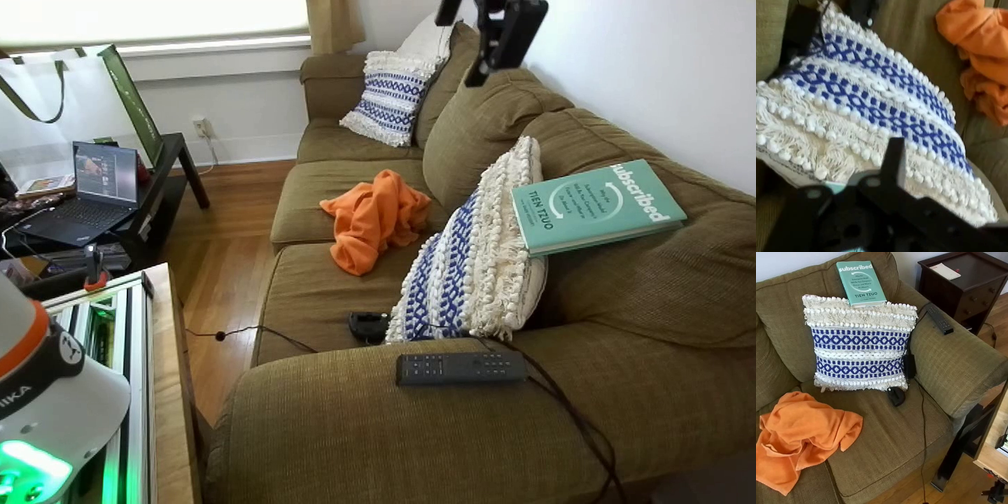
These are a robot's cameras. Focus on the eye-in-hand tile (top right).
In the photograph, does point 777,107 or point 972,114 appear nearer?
point 777,107

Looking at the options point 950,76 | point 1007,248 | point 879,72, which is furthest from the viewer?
point 950,76

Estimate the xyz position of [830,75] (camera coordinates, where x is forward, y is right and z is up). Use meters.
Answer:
(0.624, -0.092, 0.094)

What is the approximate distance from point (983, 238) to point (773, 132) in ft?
1.343

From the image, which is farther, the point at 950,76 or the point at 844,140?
the point at 950,76

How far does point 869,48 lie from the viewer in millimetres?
723

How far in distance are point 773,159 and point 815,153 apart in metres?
0.054

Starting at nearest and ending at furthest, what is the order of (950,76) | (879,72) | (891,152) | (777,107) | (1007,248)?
(1007,248) < (891,152) < (777,107) < (879,72) < (950,76)

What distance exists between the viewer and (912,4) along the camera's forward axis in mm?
782

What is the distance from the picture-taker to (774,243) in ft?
0.307

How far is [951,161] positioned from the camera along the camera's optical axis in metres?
0.585

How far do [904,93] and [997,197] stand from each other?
386 mm

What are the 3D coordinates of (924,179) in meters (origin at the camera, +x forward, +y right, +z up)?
(0.524, 0.068, -0.084)

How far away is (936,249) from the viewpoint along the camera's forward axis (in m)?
0.081

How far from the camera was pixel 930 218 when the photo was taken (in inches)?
3.58

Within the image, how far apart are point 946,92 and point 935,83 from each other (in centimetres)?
4.5

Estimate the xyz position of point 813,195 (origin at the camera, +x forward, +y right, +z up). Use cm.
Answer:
(11.1, -2.1, -2.2)

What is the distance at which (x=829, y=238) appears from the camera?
0.115 metres

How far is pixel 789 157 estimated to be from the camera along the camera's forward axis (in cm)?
45.8

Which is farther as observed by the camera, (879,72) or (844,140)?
(879,72)

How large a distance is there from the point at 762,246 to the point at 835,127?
0.192 meters

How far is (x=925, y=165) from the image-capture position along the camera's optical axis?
1.748 feet

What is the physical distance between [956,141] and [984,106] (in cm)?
25.0
